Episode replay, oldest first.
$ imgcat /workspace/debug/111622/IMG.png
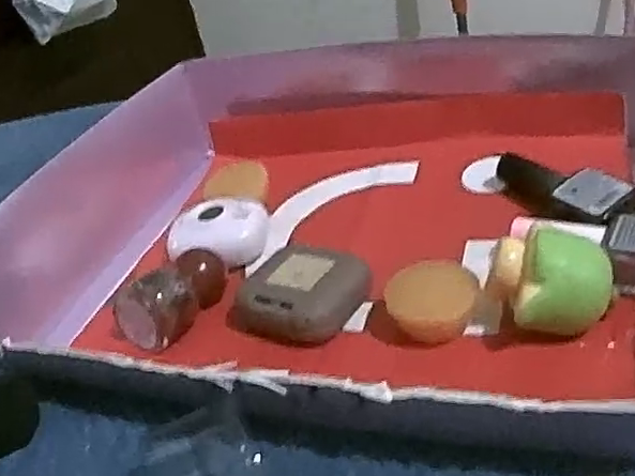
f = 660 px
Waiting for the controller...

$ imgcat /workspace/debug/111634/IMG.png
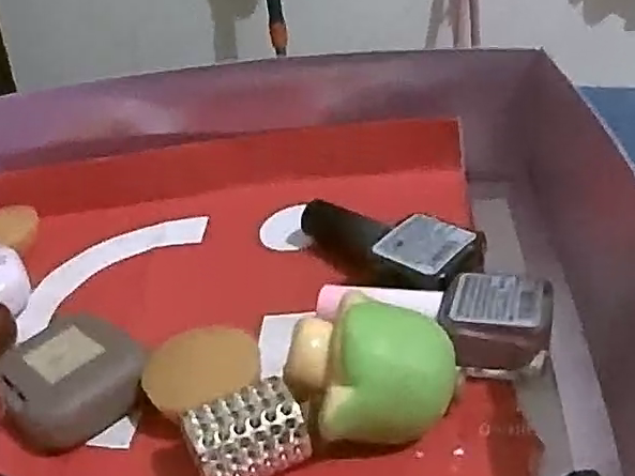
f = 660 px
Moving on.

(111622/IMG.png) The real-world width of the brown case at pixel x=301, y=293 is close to 0.049 meters.
